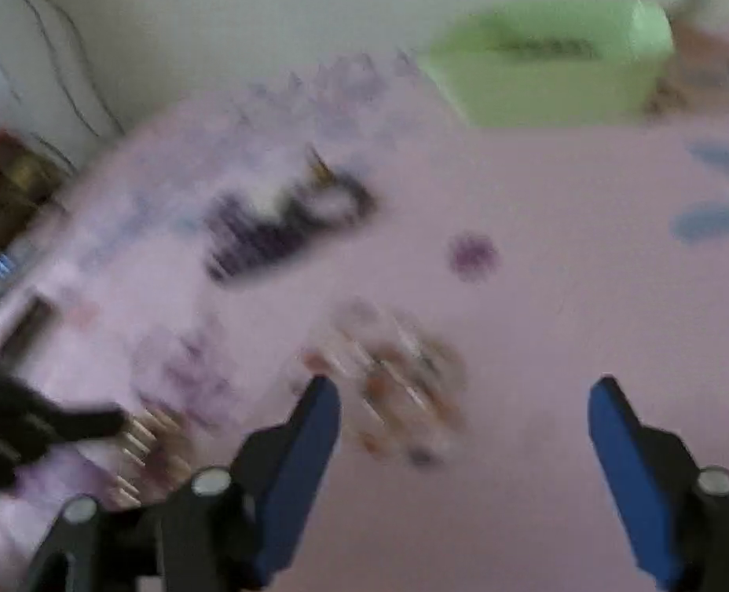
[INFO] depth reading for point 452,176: 11 inches.
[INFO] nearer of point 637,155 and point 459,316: Point 459,316.
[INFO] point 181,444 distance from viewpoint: 9 inches.
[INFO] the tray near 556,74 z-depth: 10 inches.
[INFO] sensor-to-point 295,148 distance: 16 inches.
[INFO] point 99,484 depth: 9 inches.
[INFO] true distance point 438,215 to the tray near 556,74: 5 inches.
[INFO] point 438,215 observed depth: 10 inches.
